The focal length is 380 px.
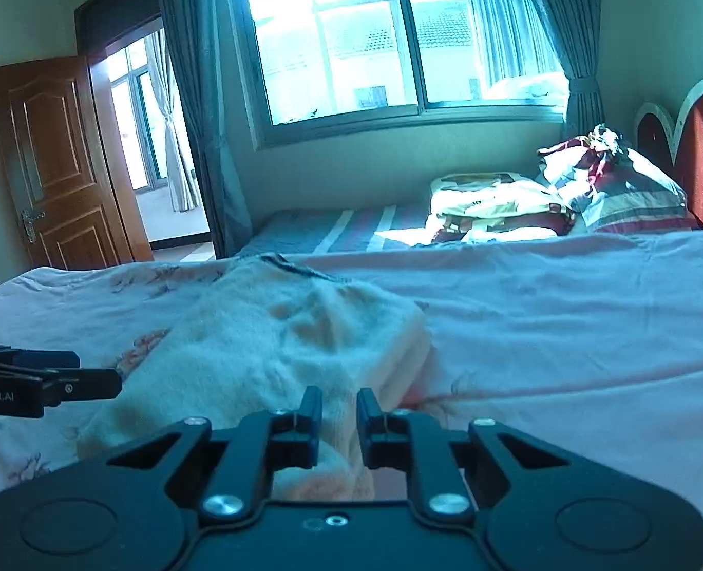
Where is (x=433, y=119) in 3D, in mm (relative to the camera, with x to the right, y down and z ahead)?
(406, -822, 1744)

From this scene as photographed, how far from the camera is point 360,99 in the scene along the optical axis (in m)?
1.902

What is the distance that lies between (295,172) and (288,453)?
198.2 centimetres

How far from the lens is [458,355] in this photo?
0.296 metres

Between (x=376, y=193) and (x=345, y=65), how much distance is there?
29.15 inches

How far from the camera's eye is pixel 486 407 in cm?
23.9

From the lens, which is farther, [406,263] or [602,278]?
[406,263]

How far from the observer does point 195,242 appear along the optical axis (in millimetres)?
3520

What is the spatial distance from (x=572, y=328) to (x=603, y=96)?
5.986 feet

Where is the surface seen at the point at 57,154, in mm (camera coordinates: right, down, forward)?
(-1797, -841, 1739)

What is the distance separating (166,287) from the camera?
52.9 cm

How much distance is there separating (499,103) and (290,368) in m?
1.934

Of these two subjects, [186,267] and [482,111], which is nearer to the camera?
[186,267]

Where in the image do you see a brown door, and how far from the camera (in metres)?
[55, 162], 1.738 metres

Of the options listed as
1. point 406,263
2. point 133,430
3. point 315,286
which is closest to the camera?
point 133,430

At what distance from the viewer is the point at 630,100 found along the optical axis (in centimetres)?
138.1

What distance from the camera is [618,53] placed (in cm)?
128.6

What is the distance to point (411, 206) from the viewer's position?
182.9 centimetres
